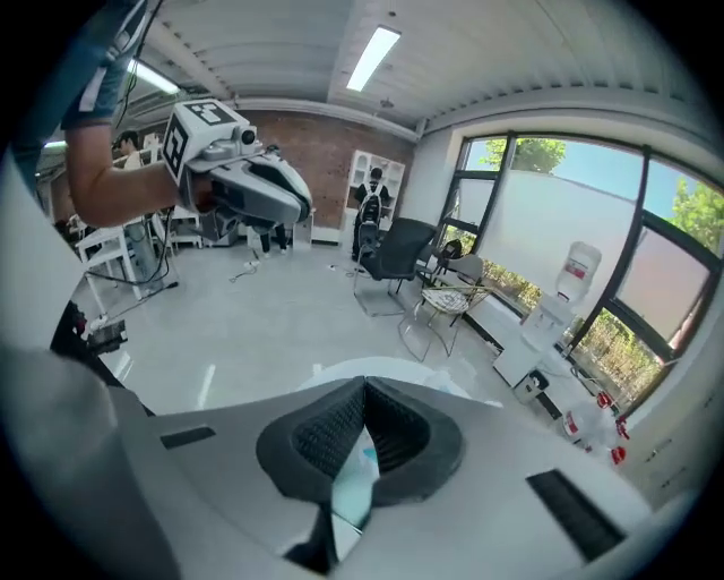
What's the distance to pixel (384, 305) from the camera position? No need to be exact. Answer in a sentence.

In this image, the depth of pixel (384, 305) is roughly 221 centimetres.

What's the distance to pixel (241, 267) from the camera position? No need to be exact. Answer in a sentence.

In this image, the depth of pixel (241, 267) is roughly 227 centimetres.

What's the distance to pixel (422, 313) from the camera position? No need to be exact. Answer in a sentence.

In this image, the depth of pixel (422, 313) is roughly 222 centimetres.

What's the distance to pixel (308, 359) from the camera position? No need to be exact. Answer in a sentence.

In this image, the depth of pixel (308, 359) is roughly 128 centimetres.

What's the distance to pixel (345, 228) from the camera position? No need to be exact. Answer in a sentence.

In this image, the depth of pixel (345, 228) is roughly 340 centimetres.

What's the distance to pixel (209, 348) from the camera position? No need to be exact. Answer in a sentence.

In this image, the depth of pixel (209, 348) is roughly 108 centimetres.

